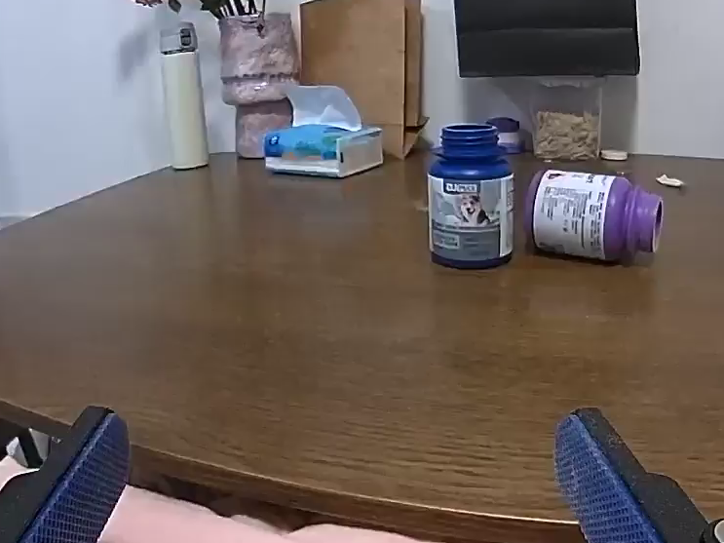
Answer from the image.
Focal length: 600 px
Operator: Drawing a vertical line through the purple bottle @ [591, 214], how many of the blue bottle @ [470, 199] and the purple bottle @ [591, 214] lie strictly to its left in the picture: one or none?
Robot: one
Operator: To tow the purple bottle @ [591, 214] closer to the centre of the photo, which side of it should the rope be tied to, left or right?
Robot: left
